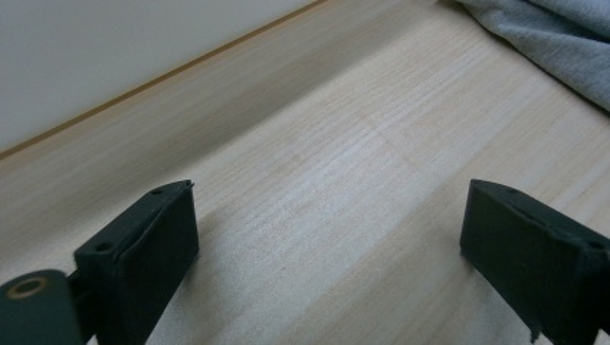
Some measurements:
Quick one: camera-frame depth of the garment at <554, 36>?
The garment at <554, 36> sits about 13.2 cm away.
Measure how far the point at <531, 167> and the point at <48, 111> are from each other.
Roughly 18.5 cm in a straight line.
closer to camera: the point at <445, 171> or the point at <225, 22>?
The closer one is the point at <445, 171>.
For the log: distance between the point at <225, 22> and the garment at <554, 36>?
Around 14.4 cm.
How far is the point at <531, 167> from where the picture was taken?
11.7 cm, roughly.
